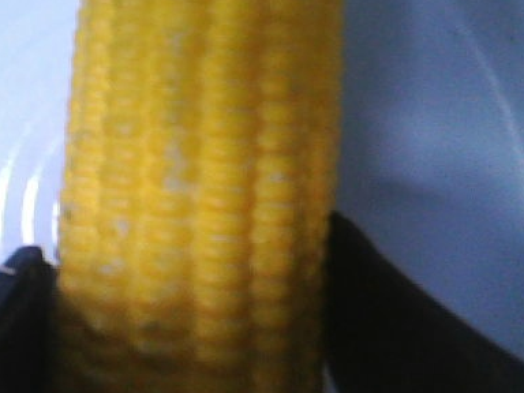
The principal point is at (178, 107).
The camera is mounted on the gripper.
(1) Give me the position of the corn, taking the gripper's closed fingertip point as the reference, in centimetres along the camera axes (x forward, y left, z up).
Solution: (-1.9, -0.1, 3.1)
